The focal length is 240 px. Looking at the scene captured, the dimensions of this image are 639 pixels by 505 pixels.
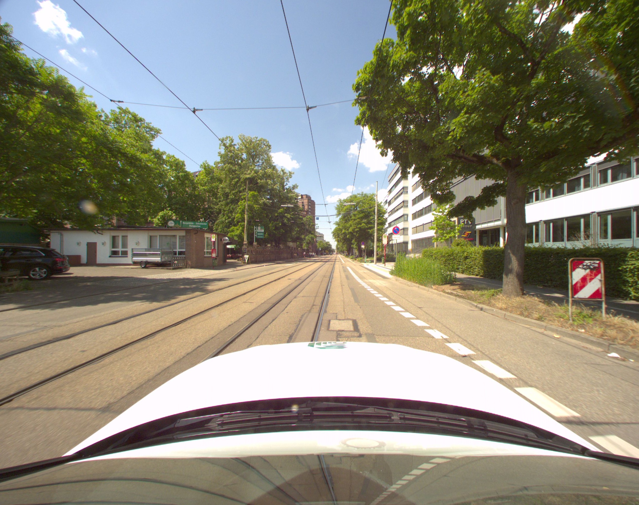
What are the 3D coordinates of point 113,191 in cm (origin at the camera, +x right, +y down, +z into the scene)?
(-1139, -319, 1296)

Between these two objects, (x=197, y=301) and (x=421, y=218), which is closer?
(x=197, y=301)

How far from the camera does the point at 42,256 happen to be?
11.9m

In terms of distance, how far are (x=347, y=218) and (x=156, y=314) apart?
3905 centimetres

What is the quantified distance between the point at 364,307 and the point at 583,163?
5877 millimetres

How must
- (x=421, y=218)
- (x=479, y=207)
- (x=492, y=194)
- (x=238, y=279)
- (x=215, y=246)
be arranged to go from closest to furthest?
(x=492, y=194) < (x=479, y=207) < (x=238, y=279) < (x=215, y=246) < (x=421, y=218)

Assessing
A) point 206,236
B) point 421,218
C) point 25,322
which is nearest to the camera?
point 25,322

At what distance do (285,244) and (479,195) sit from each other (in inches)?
2189

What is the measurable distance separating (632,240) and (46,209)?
32274mm

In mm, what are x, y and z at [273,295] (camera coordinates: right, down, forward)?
(-1804, 1581, 8600)

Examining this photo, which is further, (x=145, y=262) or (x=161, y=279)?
(x=145, y=262)

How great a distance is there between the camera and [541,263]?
10.0m

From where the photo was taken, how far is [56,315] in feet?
19.2

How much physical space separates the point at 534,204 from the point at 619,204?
6186 mm

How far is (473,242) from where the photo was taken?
2745 cm

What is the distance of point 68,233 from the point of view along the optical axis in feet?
69.6

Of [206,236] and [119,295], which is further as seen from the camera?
[206,236]

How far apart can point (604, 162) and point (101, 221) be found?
64.7 feet

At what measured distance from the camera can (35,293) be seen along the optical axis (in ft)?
27.9

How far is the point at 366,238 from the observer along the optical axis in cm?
4015

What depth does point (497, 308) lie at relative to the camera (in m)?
6.43

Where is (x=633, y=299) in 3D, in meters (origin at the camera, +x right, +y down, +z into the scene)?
(9.05, 1.40, 6.99)

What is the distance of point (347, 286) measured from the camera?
1083 centimetres
